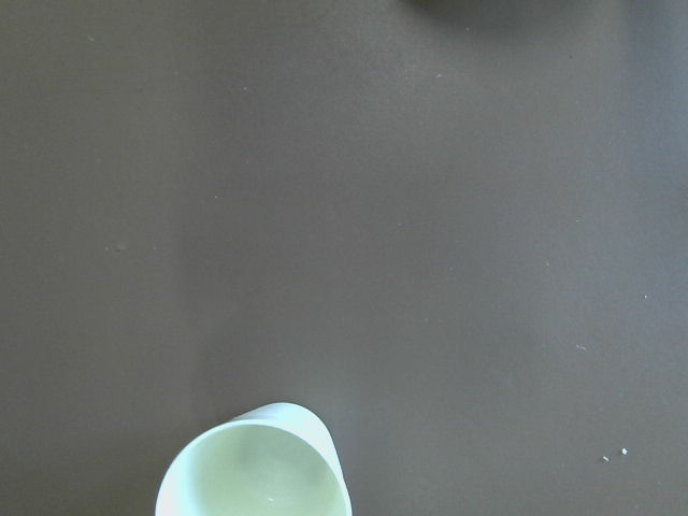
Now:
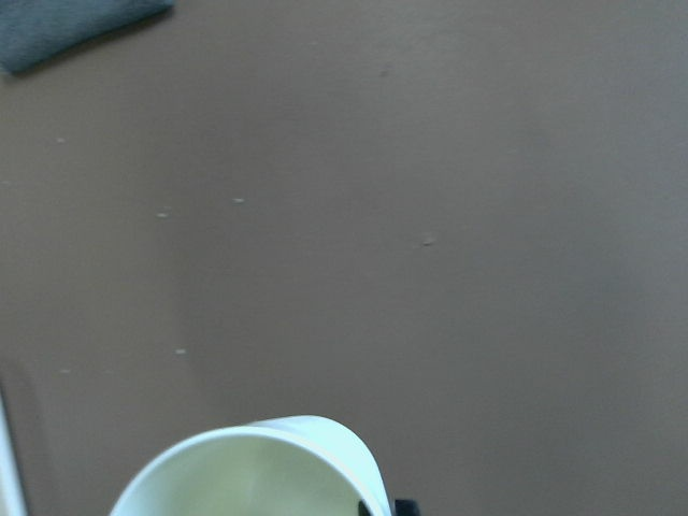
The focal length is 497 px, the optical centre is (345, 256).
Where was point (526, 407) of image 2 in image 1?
[60, 418]
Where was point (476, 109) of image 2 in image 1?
[131, 155]
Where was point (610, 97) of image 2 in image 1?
[236, 191]
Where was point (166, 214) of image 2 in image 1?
out of view
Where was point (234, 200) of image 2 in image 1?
out of view
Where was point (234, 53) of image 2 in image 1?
out of view
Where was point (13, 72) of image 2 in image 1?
out of view
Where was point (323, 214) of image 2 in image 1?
out of view
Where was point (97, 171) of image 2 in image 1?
out of view
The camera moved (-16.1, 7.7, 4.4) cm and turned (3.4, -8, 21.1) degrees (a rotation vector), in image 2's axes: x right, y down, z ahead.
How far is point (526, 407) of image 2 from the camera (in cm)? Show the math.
In image 1: (60, 418)
Lens distortion: small
With the camera's turn undone = (60, 418) rotated by (-3.4, 8, -21.1) degrees = (216, 518)
Shift in x = 216 − 526 = -310 px
Pixels from centre = 216 − 345 = -129 px
Depth = (focal length × move right − pixels from centre × move ahead) / shift = (497 × (-16.1) − (-129) × 4.4) / (-310) = (-8001.7 − (-567.6)) / (-310) = -7434.1 / (-310) = 24.0 cm
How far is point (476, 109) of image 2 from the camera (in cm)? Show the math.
In image 1: (131, 155)
Lens distortion: small
With the camera's turn undone = (131, 155) rotated by (-3.4, 8, -21.1) degrees = (194, 256)
Shift in x = 194 − 476 = -282 px
Pixels from centre = 194 − 345 = -151 px
Depth = (focal length × move right − pixels from centre × move ahead) / shift = (497 × (-16.1) − (-151) × 4.4) / (-282) = (-8001.7 − (-664.4)) / (-282) = -7337.3 / (-282) = 26.0 cm
